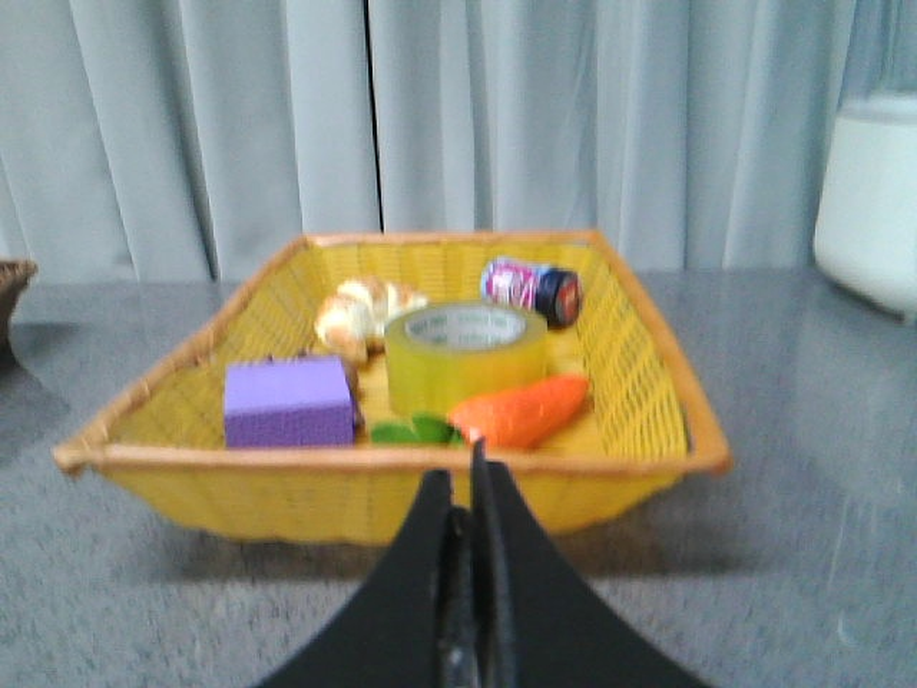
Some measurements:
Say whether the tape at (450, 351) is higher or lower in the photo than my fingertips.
higher

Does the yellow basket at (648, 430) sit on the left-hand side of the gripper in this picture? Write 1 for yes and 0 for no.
0

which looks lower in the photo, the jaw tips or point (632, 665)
point (632, 665)

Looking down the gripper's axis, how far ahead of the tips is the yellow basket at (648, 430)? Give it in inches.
8.8

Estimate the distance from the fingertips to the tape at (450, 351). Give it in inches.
12.5

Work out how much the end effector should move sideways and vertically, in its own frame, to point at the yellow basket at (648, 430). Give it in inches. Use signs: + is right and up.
3.7, -4.2

